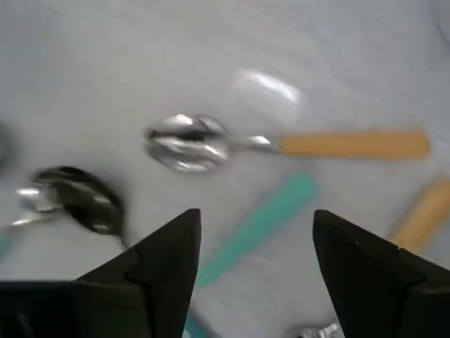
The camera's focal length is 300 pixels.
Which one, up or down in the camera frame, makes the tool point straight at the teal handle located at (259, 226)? down
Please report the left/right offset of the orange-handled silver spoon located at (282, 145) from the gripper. right: 3 centimeters
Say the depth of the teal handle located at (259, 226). 22 centimeters
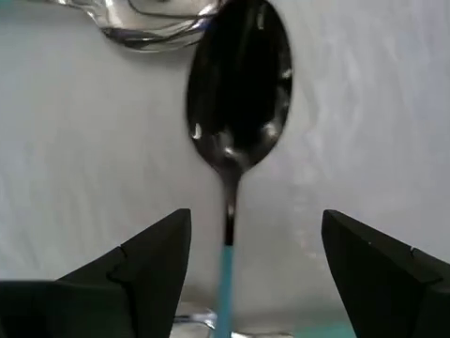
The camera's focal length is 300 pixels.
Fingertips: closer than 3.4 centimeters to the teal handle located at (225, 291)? no
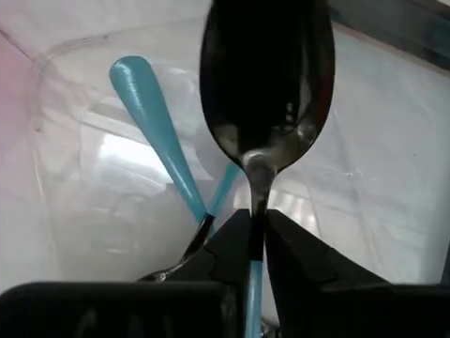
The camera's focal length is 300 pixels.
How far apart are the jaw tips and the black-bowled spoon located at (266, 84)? 5 centimeters
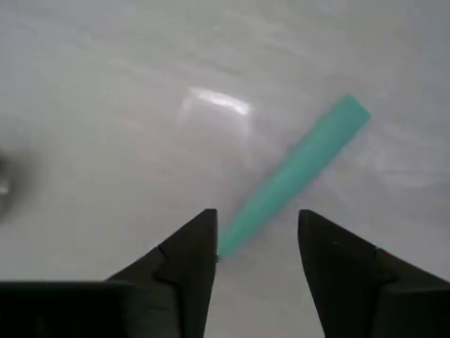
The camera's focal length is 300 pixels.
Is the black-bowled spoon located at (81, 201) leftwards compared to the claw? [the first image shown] yes
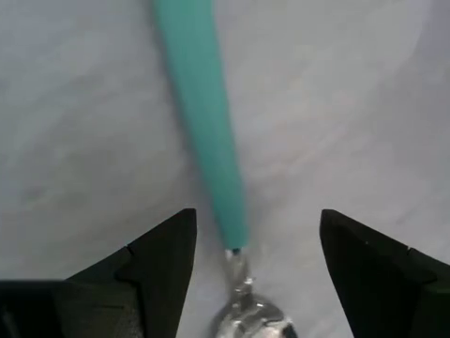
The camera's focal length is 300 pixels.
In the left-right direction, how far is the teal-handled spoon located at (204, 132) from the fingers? left: 2 centimeters
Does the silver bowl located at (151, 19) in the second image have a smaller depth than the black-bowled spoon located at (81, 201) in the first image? yes
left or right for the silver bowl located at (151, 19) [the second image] left
